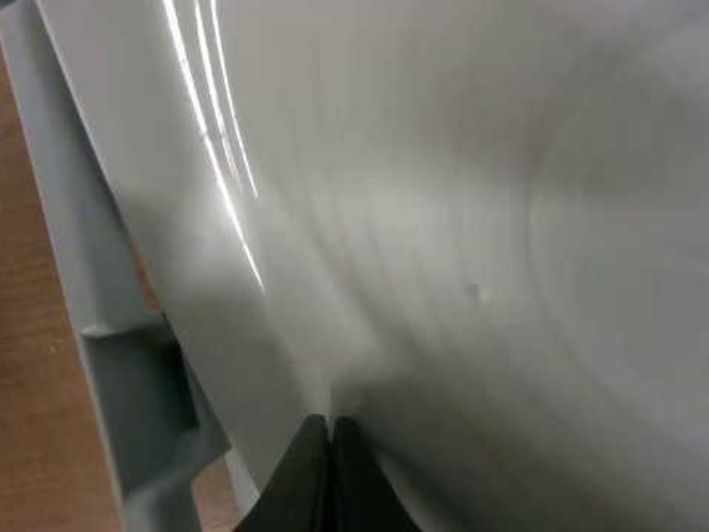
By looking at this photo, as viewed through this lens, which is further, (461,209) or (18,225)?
(18,225)

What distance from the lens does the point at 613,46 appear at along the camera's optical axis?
141 mm

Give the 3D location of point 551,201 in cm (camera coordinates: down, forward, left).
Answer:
(-2.0, 14.9, -6.0)

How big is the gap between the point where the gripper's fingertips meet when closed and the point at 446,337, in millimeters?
68

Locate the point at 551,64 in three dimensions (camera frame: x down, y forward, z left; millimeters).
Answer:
(-61, 146, -59)

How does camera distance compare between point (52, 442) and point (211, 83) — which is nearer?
point (211, 83)

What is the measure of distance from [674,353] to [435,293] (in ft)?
0.227

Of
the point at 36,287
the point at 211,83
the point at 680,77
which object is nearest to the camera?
the point at 680,77

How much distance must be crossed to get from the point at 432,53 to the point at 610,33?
0.168ft

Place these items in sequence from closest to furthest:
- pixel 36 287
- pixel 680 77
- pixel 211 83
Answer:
1. pixel 680 77
2. pixel 211 83
3. pixel 36 287

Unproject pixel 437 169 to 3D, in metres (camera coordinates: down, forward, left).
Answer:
(-0.031, 0.156, -0.027)

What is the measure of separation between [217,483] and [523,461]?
0.375 ft

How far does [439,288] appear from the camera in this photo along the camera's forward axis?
0.154 m

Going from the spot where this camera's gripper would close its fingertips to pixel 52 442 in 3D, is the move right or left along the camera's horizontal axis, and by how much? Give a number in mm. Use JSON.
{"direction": "left", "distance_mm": 131}

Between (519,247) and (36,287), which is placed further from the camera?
(36,287)

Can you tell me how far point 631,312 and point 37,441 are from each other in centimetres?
24.4

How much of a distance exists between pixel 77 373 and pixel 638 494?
21.4 cm

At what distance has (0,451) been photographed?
0.213 meters

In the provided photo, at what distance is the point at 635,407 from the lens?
0.142m

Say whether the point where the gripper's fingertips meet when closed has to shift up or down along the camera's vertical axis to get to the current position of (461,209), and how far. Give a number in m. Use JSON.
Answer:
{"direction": "up", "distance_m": 0.053}

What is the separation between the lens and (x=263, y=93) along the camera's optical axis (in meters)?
0.166

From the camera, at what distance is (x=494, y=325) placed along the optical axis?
0.150 meters

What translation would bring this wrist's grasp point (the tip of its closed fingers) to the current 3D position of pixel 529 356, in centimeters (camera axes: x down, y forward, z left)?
(-0.7, 5.3, -5.8)

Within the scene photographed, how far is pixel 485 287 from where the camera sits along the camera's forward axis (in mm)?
152

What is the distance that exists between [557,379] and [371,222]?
0.244 ft

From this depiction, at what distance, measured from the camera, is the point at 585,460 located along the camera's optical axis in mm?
143

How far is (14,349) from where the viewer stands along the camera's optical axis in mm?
210
